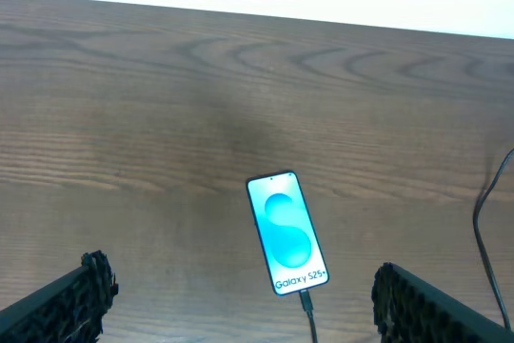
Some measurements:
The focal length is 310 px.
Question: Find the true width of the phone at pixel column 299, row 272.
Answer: Close to 7.4 cm.

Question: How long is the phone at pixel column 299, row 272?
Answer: My estimate is 15.9 cm.

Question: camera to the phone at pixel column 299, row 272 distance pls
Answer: That's 40.0 cm.

